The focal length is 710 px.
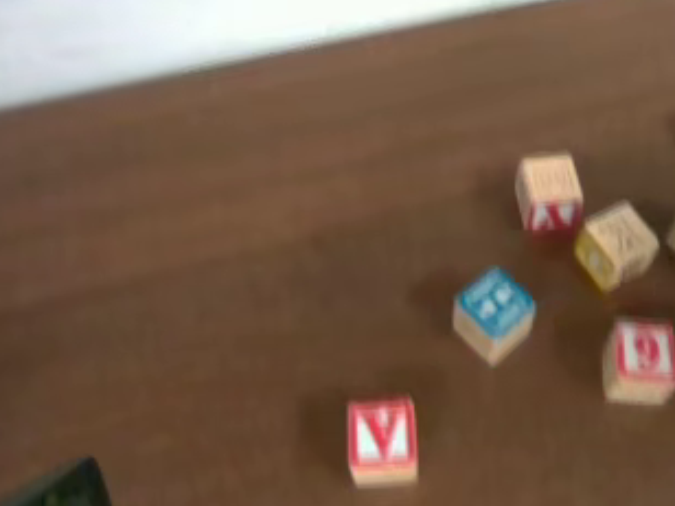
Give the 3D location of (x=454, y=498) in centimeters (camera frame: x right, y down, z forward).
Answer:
(5.6, 11.7, 33.6)

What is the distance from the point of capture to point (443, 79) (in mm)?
478

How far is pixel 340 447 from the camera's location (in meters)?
0.355

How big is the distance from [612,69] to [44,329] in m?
0.386

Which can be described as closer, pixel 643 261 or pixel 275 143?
pixel 643 261

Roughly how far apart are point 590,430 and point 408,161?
0.196 m

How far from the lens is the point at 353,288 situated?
1.317 feet

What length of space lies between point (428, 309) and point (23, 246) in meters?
0.233

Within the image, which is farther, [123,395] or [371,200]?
[371,200]

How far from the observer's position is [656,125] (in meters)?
0.440

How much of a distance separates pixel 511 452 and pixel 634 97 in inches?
10.19

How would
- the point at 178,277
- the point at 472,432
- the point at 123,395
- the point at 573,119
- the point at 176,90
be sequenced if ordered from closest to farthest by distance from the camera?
the point at 472,432, the point at 123,395, the point at 178,277, the point at 573,119, the point at 176,90

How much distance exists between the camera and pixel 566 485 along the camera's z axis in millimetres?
331

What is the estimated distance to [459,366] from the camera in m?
0.370

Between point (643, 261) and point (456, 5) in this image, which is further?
point (456, 5)

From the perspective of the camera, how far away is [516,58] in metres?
0.483

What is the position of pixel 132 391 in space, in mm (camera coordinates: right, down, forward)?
(-101, 70, 384)

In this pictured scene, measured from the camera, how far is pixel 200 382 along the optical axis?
0.383 meters

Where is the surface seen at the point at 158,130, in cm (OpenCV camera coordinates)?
(-11.1, -7.8, 47.7)

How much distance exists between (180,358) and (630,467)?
9.27 inches

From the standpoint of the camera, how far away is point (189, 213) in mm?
439

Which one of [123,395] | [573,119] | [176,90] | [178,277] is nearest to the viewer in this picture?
[123,395]

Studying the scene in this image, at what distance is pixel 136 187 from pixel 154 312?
0.290 ft
